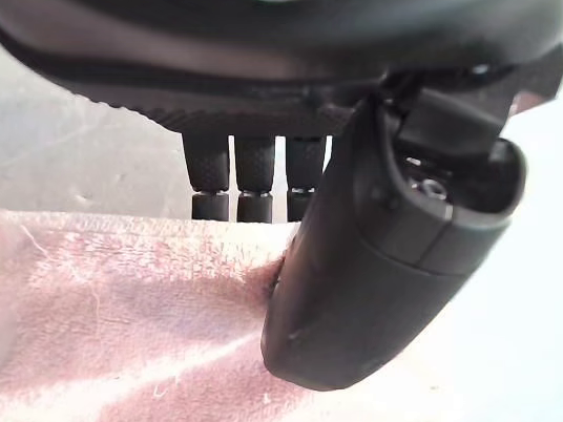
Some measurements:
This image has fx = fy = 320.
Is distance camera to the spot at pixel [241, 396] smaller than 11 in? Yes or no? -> Yes.
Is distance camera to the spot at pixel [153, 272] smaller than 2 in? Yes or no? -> No.
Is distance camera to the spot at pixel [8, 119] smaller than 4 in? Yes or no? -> No.
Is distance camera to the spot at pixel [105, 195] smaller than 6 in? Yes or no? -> No.
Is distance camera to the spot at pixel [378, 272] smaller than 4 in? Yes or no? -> Yes.
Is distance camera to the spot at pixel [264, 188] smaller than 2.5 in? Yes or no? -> No.
